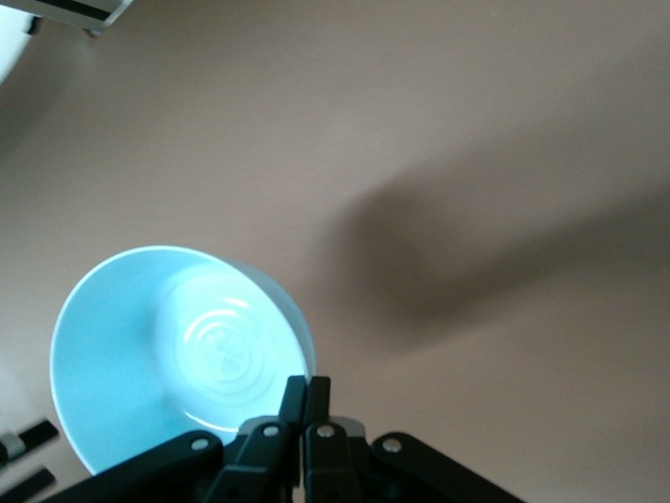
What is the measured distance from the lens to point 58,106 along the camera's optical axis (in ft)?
1.22

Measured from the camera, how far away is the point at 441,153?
27.3 cm

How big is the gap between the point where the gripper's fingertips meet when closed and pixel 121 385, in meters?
0.09

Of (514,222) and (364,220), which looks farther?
(364,220)

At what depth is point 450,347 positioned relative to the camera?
30.7cm

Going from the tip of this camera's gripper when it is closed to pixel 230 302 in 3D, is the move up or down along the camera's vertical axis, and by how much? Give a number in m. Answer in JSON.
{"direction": "up", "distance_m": 0.036}

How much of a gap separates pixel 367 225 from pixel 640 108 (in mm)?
179

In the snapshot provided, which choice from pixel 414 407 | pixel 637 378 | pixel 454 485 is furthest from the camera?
pixel 414 407

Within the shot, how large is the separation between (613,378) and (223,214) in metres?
0.32

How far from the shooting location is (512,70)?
9.69 inches

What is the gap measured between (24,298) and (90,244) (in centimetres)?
14.0

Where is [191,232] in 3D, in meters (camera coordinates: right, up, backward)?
(-0.130, 0.019, -0.359)

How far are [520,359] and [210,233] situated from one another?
26.8cm

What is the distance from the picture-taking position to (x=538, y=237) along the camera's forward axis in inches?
10.49

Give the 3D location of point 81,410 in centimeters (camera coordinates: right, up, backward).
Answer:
(-10.9, -6.7, -17.1)

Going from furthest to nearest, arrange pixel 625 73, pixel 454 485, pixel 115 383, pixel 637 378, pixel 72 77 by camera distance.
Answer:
pixel 72 77, pixel 637 378, pixel 625 73, pixel 115 383, pixel 454 485

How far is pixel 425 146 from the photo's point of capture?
0.28 meters

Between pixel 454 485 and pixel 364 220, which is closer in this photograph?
pixel 454 485

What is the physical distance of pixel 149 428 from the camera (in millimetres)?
189

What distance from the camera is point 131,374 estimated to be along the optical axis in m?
0.19

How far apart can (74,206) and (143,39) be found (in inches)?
7.08

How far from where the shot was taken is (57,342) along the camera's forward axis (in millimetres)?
164

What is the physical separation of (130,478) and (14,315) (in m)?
0.51

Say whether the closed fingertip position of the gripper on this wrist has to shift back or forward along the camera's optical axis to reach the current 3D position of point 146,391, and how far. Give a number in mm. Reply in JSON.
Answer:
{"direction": "forward", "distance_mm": 33}

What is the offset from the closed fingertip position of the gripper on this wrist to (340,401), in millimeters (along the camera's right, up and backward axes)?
(14, -71, -191)

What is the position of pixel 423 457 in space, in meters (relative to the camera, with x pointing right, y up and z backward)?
(0.022, -0.053, -0.104)

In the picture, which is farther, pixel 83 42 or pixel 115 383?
pixel 83 42
